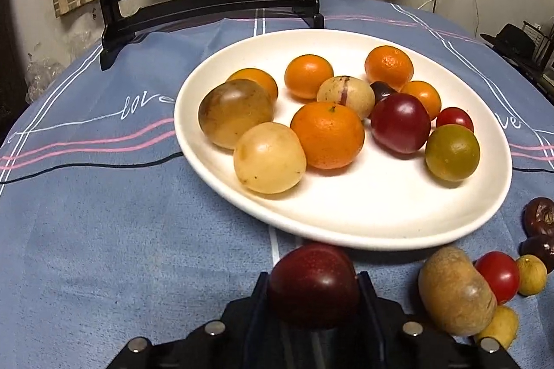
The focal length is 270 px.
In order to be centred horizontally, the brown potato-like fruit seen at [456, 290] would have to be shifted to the left.
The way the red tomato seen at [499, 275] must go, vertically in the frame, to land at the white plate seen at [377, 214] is up.
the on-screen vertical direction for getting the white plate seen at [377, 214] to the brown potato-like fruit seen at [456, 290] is down
